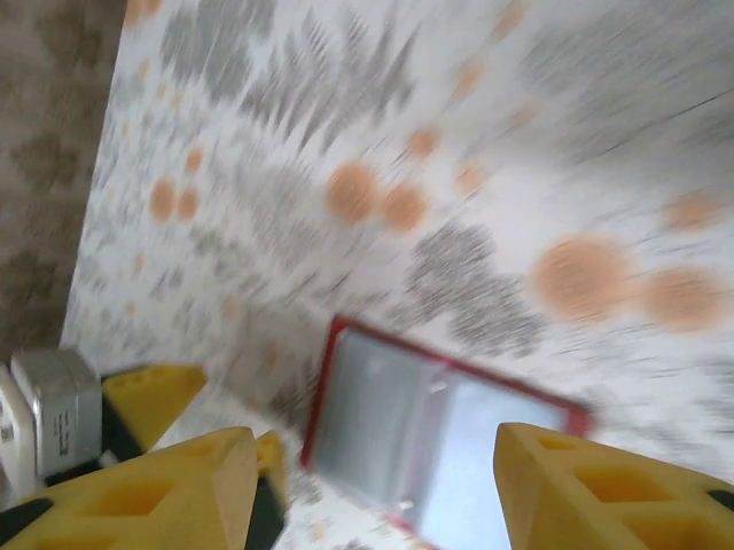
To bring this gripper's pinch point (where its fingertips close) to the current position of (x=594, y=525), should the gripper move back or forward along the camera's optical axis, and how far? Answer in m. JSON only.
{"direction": "back", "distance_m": 0.037}

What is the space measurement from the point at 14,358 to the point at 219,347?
0.174 metres

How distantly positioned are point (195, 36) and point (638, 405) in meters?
0.434

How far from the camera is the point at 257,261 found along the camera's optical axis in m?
0.337

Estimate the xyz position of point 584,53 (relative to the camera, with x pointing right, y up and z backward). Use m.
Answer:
(0.104, 0.108, -0.216)

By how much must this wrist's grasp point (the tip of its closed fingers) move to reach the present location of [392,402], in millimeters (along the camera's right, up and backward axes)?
(12, -41, -174)

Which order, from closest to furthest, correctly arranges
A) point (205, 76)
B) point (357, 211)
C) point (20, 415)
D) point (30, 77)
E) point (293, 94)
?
point (20, 415) → point (357, 211) → point (293, 94) → point (205, 76) → point (30, 77)

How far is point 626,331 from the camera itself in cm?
20.1

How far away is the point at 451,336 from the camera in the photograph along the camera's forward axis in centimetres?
24.8

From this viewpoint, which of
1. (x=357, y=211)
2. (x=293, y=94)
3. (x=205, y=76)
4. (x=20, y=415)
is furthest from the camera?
(x=205, y=76)

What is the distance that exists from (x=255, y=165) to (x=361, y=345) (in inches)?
6.49

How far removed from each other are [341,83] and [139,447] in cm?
27.1

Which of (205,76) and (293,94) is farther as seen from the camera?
(205,76)

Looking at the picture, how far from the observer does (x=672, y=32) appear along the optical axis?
0.643 ft

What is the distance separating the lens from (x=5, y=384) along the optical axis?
0.172 metres

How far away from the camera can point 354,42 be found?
0.295m

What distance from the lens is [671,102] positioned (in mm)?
195

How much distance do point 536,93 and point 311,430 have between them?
24.5cm

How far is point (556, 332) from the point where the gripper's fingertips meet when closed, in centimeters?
15.4

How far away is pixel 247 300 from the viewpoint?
0.342 m

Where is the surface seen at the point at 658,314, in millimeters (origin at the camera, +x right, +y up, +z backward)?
(127, -18, -195)

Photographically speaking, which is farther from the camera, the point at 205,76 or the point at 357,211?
the point at 205,76

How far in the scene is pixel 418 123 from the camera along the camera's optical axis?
26.6 cm

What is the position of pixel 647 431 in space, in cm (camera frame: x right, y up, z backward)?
(12.2, -6.9, -19.5)

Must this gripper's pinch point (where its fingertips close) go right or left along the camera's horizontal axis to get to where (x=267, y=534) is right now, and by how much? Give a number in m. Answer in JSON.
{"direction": "left", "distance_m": 0.052}

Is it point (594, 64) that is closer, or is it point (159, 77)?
point (594, 64)

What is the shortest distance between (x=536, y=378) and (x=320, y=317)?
0.465ft
